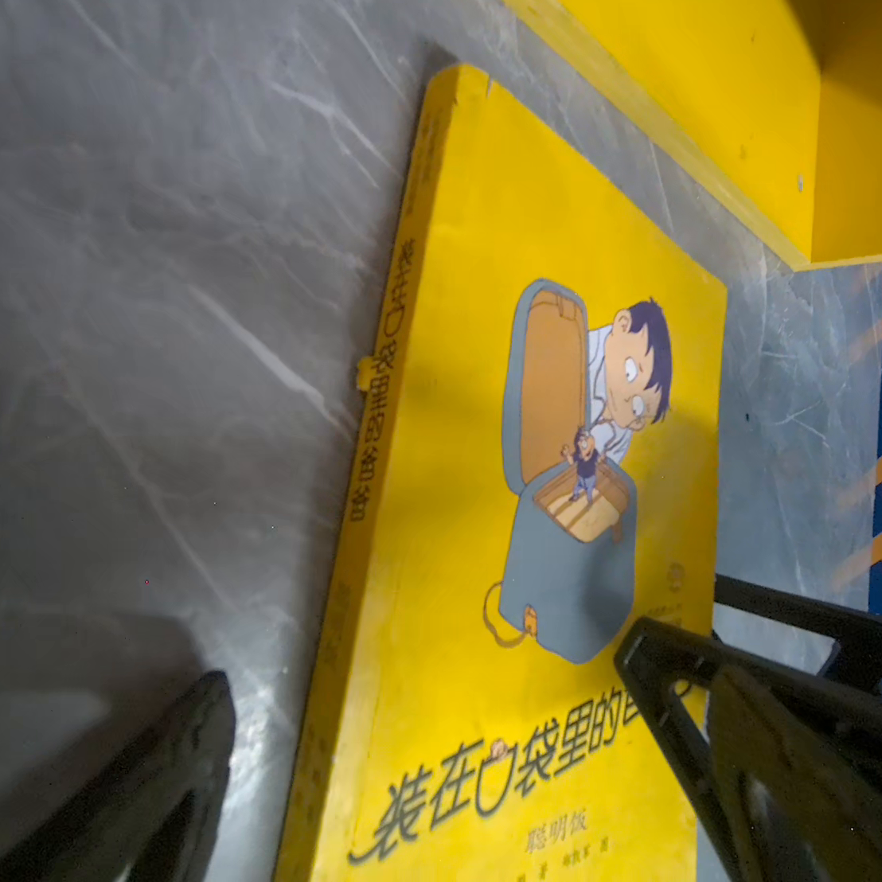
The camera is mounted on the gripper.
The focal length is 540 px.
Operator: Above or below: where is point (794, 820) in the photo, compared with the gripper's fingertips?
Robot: below
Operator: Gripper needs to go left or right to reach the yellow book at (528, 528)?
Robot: right
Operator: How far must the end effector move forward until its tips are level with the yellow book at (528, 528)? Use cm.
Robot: 4.8 cm
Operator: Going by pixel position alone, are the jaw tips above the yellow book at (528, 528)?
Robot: no
